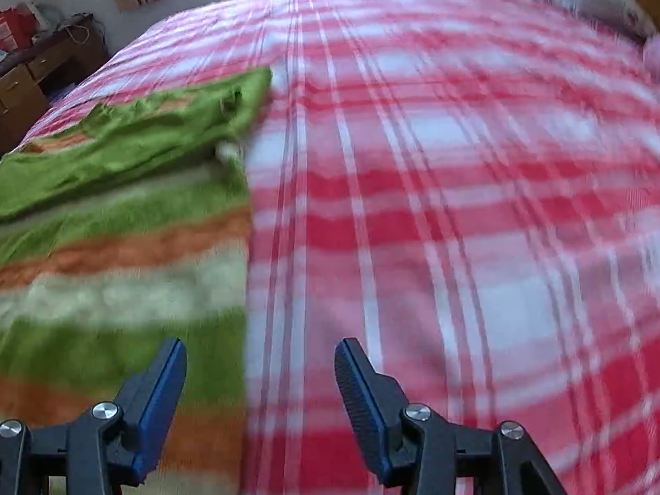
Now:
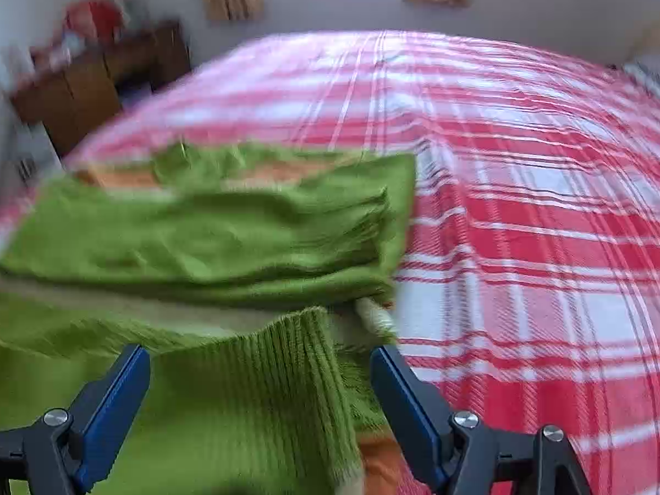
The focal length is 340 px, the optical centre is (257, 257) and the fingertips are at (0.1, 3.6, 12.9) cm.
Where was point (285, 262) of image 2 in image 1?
[172, 144]
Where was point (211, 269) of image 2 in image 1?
[126, 162]
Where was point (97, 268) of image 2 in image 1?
[49, 191]
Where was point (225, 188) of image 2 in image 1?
[134, 120]
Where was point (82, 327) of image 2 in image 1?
[42, 232]
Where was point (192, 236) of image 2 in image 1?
[113, 152]
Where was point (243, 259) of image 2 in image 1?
[146, 152]
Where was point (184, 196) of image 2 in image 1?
[106, 134]
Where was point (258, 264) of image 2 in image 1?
[156, 150]
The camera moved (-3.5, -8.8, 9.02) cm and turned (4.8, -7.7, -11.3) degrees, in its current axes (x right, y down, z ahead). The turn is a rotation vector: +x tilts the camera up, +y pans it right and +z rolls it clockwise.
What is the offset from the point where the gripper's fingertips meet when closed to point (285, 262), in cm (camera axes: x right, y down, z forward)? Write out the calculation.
In image 1: (172, 144)
Lens distortion: too large to triangulate
Depth ≈ 20.2 cm
Right of the camera = (x - centre x) · depth / focal length = (285 - 257) · 20.2 / 340 = 1.7 cm
Down from the camera = (y - centre y) · depth / focal length = (262 - 257) · 20.2 / 340 = 0.3 cm
From the fingertips = (right, down, depth) - fingertips = (1.7, 0.3, 20.2) - (0.1, 3.6, 12.9) = (1.6, -3.3, 7.3) cm
Would the fingertips close on that exact spot? no
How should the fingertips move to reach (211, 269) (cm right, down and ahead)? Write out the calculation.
In image 1: (126, 162)
Lens distortion: too large to triangulate
Depth ≈ 21.6 cm
Right of the camera = (x - centre x) · depth / focal length = (211 - 257) · 21.6 / 340 = -2.9 cm
Down from the camera = (y - centre y) · depth / focal length = (269 - 257) · 21.6 / 340 = 0.8 cm
From the fingertips = (right, down, depth) - fingertips = (-2.9, 0.8, 21.6) - (0.1, 3.6, 12.9) = (-3.0, -2.8, 8.7) cm
Would the fingertips close on that exact spot? no
